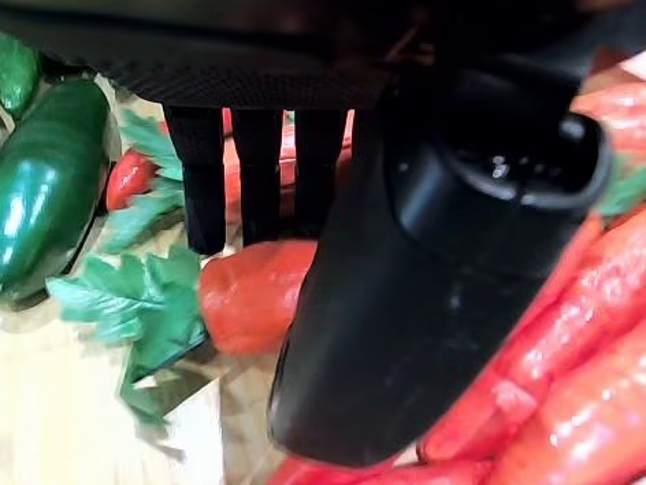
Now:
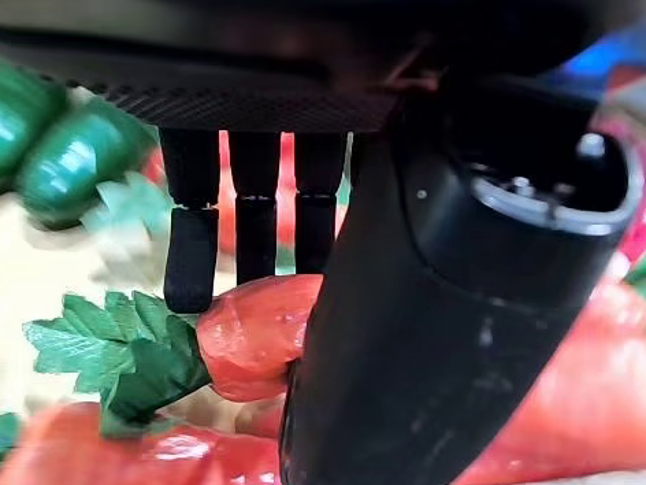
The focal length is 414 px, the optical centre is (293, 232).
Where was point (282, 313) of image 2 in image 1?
hidden
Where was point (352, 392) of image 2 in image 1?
on the gripper
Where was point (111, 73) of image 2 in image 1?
on the gripper
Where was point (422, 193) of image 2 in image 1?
on the gripper
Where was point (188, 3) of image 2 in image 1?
on the gripper
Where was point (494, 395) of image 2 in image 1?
on the gripper
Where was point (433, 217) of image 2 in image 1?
on the gripper
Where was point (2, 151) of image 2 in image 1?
out of view
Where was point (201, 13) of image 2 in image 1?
on the gripper
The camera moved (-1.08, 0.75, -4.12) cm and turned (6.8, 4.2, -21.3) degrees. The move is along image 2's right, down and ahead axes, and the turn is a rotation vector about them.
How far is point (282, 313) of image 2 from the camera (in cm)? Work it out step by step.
Match in image 1: hidden, so can't triangulate
Estimated depth ≈ 12.4 cm
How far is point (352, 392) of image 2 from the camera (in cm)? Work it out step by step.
Match in image 1: it moves with the camera, so can't triangulate
Estimated depth ≈ 6.8 cm
